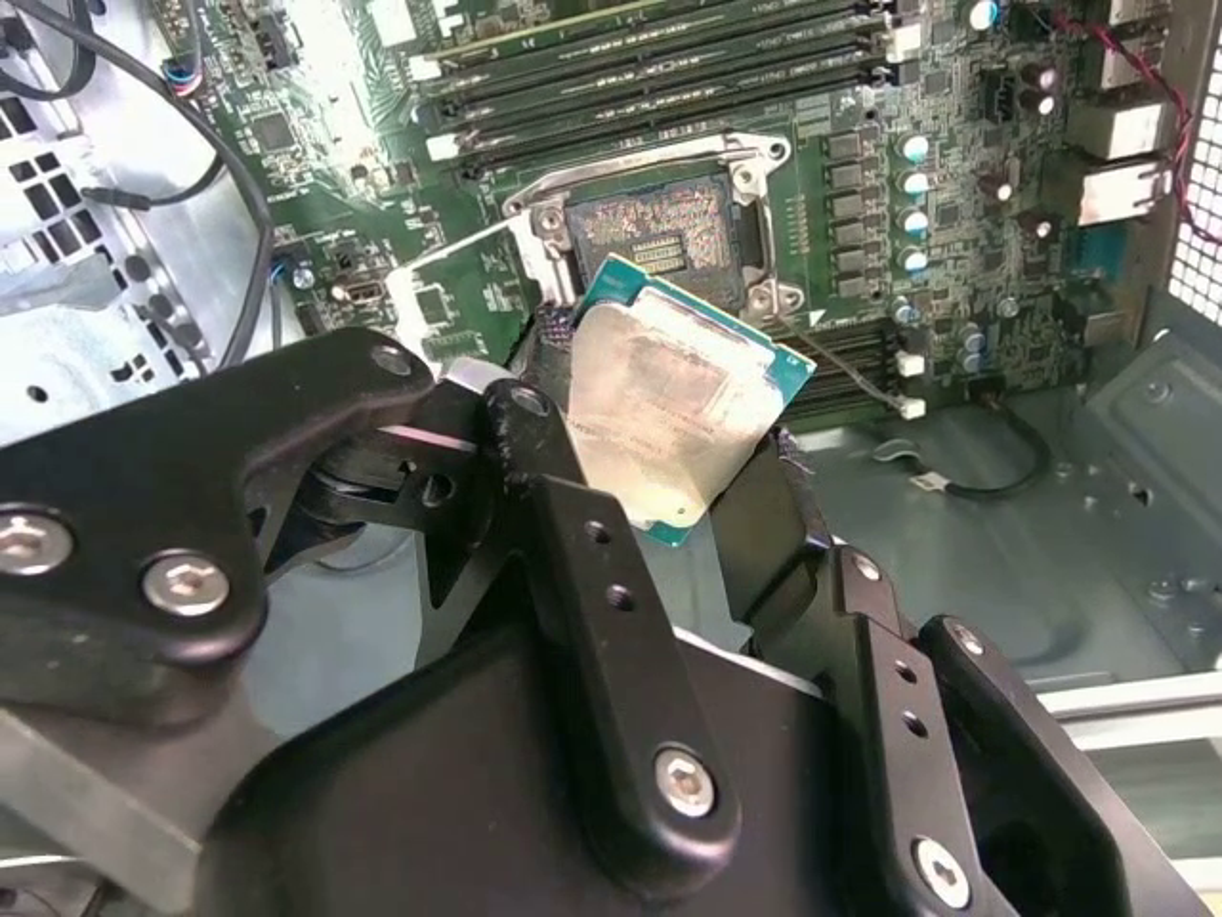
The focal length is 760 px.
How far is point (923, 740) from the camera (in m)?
0.082
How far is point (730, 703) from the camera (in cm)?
8.2
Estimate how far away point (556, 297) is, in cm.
28.2
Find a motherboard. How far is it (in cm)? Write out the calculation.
Location: (902, 182)
Opposite edges: (273, 213), (1142, 213)
Apparent size = 1142 - 273 = 869 px
Real size ≈ 29.7 cm
Distance from the camera = focal length × real size / apparent size = 760 × 29.7 / 869 = 26.0 cm
